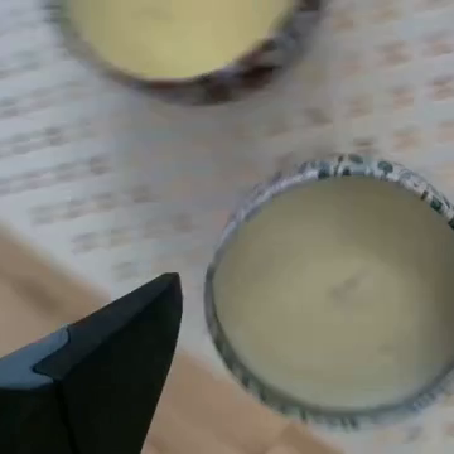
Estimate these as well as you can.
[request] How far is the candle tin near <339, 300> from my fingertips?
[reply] Looks like 2.0cm.
